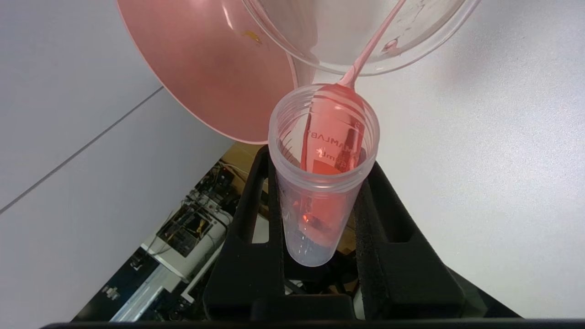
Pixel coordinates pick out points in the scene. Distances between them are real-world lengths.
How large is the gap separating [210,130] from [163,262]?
211.9cm

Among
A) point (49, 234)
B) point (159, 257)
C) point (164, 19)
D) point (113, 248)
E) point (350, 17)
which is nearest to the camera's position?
point (350, 17)

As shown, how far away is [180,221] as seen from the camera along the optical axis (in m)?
2.492

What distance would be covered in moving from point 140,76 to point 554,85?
38.4cm

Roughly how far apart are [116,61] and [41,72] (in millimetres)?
73

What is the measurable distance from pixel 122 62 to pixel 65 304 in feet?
1.438

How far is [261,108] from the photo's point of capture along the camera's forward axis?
25.0 centimetres

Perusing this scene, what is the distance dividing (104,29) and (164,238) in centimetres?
243.2

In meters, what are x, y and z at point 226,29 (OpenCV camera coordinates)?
(-0.054, -0.113, 0.250)

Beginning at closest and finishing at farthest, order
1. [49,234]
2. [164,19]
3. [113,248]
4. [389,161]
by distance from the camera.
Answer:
[164,19] → [389,161] → [49,234] → [113,248]

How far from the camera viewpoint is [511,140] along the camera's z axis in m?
0.200

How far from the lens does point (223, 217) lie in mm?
2535

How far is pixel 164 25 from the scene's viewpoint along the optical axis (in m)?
0.231

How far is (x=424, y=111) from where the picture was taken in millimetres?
221

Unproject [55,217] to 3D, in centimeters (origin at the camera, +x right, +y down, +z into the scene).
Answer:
(-29.1, 6.8, 36.2)

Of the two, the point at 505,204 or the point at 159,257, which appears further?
the point at 159,257

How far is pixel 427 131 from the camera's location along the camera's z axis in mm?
232

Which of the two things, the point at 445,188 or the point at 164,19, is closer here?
the point at 164,19

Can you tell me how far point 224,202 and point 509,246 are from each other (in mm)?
2459

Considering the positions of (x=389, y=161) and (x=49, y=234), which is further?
(x=49, y=234)

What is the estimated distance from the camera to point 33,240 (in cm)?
35.1

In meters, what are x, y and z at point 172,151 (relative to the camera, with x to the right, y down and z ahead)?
(-0.212, -0.020, 0.531)

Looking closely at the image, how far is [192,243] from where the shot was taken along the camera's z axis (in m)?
2.432
